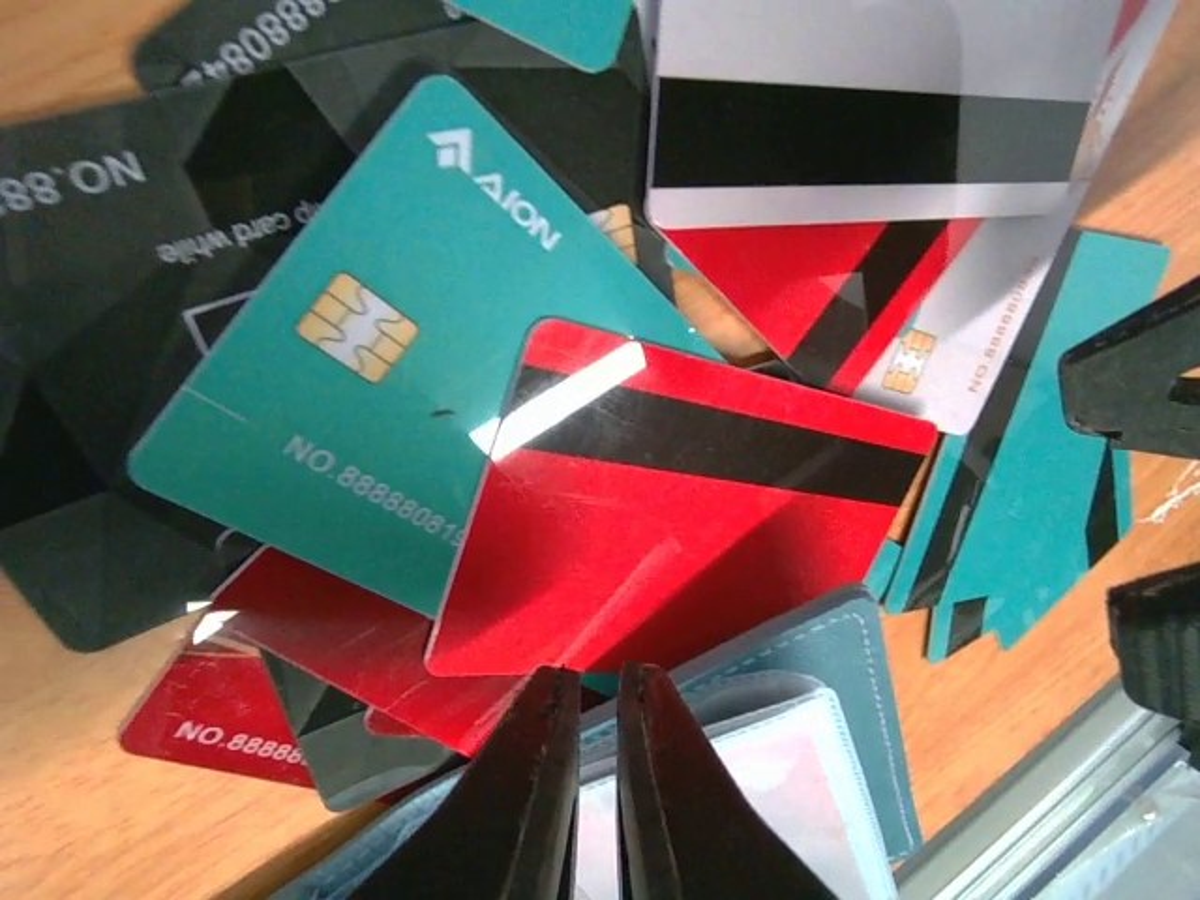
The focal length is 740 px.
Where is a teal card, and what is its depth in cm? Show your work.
Location: (330, 432)
Edges: (254, 535), (578, 210)
Size in the image = √((578 - 254)² + (535 - 210)²) = 459 px
Real size ≈ 5.4 cm
Depth = focal length × real size / size in the image = 740 × 5.4 / 459 = 8.7 cm
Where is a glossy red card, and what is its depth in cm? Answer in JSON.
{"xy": [672, 497], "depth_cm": 11.2}
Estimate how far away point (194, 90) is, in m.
0.068
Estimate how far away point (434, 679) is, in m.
0.108
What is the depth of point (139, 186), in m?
0.069
